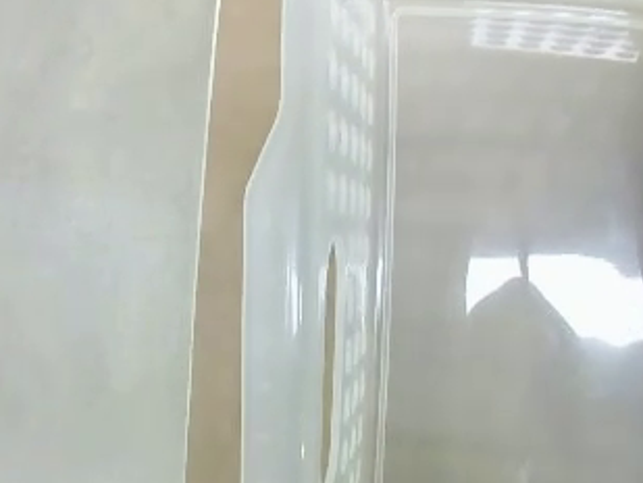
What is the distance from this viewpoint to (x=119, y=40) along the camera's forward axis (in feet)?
2.565

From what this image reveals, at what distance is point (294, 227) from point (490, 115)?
0.082 metres

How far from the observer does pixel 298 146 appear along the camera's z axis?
0.139 m

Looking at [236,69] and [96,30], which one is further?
[96,30]

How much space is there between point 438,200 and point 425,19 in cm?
5.0

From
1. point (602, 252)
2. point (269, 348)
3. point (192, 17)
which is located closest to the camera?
point (269, 348)

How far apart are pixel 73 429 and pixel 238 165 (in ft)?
2.218

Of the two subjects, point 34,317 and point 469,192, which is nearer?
point 469,192

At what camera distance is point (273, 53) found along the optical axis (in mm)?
205

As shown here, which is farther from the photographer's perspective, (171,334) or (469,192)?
(171,334)

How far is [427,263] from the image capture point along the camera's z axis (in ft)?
0.656

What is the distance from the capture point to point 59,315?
2.605ft

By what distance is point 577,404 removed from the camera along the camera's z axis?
0.195m

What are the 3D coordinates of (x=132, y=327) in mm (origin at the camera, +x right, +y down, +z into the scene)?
(-202, 90, 783)

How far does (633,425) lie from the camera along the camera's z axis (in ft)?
0.633

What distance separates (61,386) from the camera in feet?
2.614

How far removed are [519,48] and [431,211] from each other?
0.166ft

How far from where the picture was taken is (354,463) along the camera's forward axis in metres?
0.197

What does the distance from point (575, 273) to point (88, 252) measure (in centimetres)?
67.2

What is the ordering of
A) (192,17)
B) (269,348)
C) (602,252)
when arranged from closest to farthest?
(269,348) → (602,252) → (192,17)

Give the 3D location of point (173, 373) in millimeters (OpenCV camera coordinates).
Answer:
(-155, 137, 771)

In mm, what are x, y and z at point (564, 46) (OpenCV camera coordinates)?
(66, -54, 194)

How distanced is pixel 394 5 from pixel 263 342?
10.8cm
